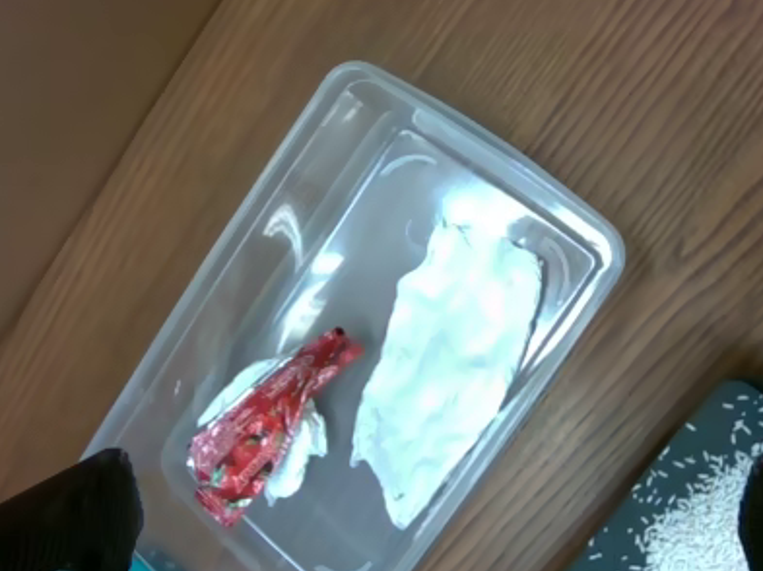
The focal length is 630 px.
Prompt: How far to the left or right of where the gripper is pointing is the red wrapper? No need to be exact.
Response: 0.13 meters to the left.

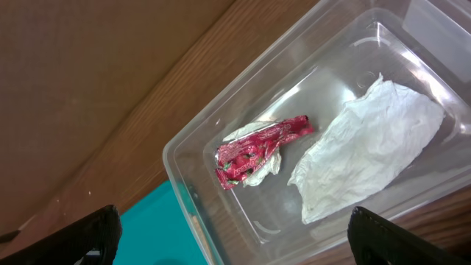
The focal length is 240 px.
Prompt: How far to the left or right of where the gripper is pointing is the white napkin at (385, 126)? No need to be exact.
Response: 0.17 meters to the right.

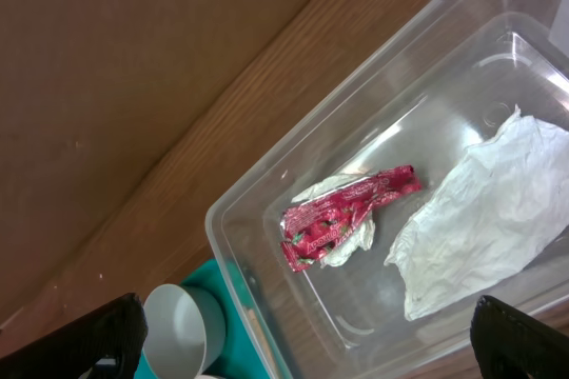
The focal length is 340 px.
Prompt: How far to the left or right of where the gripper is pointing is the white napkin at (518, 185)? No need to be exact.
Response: 0.16 meters to the right.

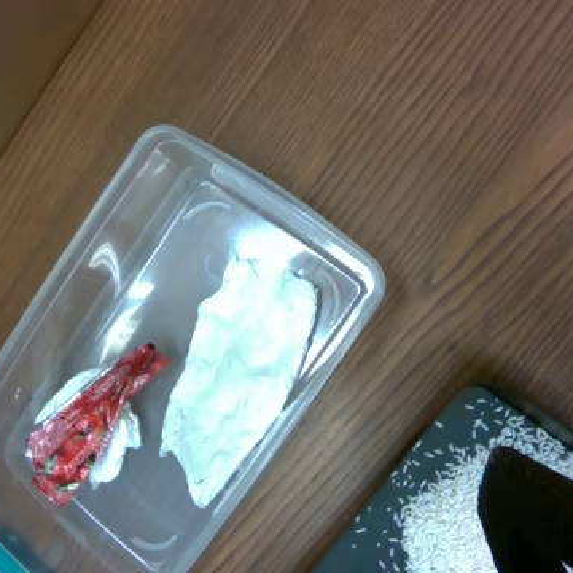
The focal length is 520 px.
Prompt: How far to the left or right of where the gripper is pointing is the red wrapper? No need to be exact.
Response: 0.13 meters to the left.

